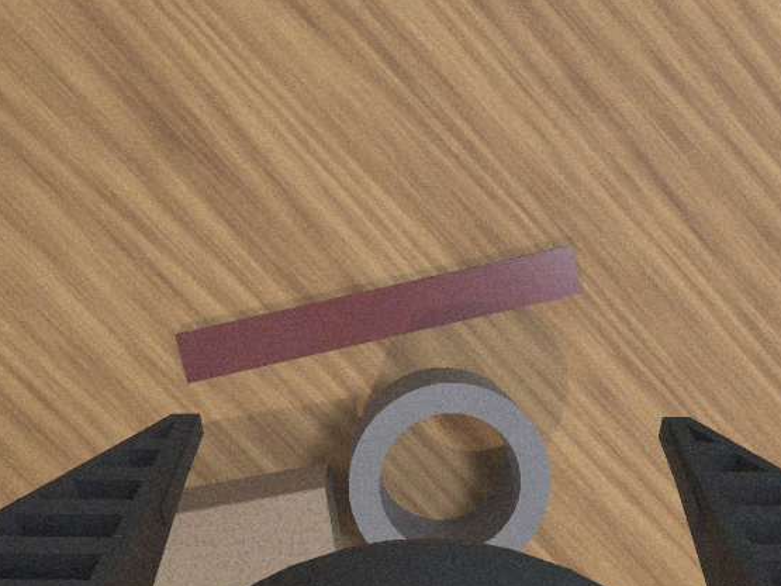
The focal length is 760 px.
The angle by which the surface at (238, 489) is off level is 90°.
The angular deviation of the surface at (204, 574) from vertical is 90°.
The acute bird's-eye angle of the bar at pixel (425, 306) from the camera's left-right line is 13°.
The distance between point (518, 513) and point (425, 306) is 125 millimeters.
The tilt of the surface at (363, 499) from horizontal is 0°.
